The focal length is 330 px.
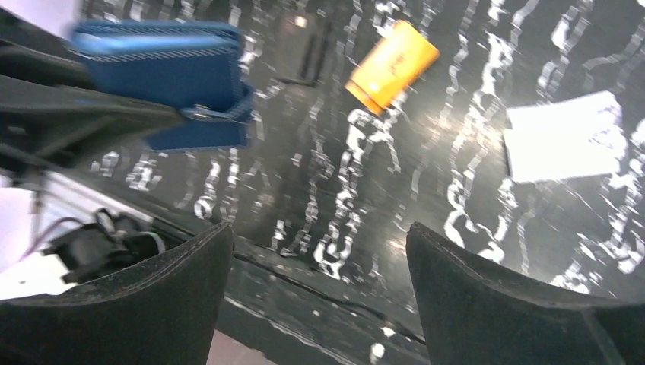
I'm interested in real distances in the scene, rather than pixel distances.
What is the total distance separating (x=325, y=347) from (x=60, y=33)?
0.70 m

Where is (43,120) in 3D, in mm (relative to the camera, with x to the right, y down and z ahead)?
(-151, -35, 176)

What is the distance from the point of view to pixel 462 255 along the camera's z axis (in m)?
0.10

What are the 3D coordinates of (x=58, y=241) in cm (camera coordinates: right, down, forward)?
(-32.7, 6.9, 40.2)

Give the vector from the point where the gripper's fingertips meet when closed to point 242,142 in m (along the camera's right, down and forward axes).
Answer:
(-0.056, -0.050, 0.089)

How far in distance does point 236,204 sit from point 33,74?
0.32 metres

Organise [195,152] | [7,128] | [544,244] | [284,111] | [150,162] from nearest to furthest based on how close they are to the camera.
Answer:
[7,128] < [544,244] < [284,111] < [195,152] < [150,162]

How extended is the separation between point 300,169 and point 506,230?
257 millimetres

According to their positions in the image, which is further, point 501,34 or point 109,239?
point 109,239

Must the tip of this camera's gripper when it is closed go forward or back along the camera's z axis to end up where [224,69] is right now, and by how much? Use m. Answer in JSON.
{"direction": "forward", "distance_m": 0.020}

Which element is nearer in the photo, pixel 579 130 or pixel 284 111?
pixel 579 130

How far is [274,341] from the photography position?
463mm

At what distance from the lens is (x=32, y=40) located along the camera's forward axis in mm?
163

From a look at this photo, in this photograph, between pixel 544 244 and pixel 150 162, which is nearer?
pixel 544 244

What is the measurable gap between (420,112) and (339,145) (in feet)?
0.35

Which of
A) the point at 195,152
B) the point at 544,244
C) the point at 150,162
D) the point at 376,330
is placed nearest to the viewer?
the point at 544,244

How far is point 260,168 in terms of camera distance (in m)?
0.47

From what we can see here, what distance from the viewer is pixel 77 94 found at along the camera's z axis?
0.17 meters

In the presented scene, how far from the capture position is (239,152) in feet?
1.57

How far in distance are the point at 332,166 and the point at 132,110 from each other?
0.902 feet

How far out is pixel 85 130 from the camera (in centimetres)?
18.2

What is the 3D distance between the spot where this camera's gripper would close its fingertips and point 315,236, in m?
0.29

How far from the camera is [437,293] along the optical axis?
108 mm

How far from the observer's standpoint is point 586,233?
333 millimetres

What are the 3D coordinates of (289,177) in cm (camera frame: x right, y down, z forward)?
(-4.6, -1.1, 45.0)

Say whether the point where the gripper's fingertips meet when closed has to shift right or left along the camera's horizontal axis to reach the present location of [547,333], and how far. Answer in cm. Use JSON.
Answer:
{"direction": "right", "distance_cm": 4.0}

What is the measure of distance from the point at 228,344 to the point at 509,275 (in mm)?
497
